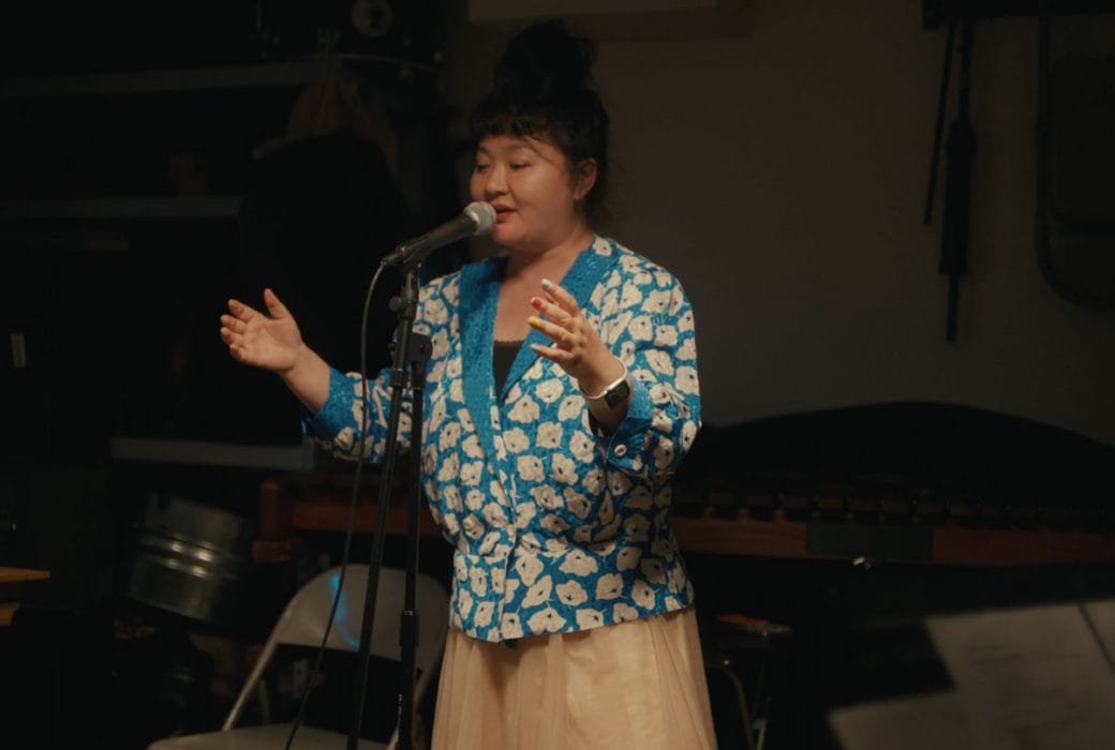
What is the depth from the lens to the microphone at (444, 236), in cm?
391.2
